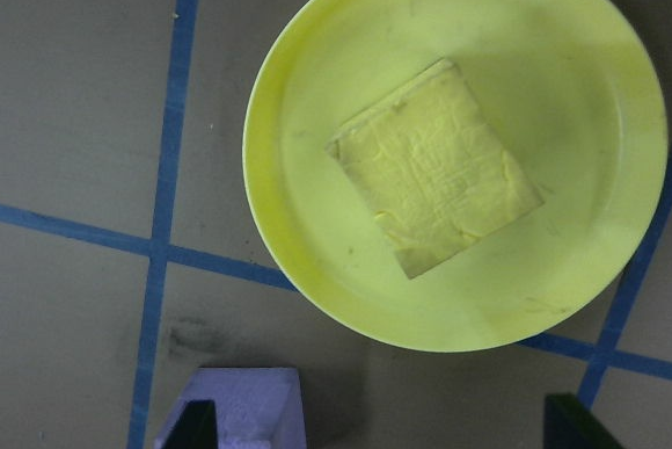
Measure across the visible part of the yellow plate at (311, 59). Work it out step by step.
True span ≈ 18.4 cm
Edge pixels: (243, 147), (666, 147)
Apparent span = 666 − 243 = 423 px
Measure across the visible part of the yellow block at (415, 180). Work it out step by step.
True span ≈ 5.3 cm
Edge pixels: (371, 210), (494, 130)
Apparent span = √((494 − 371)² + (210 − 130)²) = 147 px
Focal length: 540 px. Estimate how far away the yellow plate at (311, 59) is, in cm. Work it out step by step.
Depth = focal length × true span / apparent span = 540 × 18.4 / 423 = 23.5 cm
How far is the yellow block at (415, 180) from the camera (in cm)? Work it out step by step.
Depth = focal length × true span / apparent span = 540 × 5.3 / 147 = 19.5 cm
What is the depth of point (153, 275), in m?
0.289
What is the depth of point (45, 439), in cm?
32.7
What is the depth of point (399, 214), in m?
0.203
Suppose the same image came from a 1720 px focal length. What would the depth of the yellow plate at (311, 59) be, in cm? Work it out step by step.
Depth = focal length × true span / apparent span = 1720 × 18.4 / 423 = 74.8 cm
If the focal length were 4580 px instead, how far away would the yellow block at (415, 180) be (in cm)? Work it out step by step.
Depth = focal length × true span / apparent span = 4580 × 5.3 / 147 = 165.1 cm
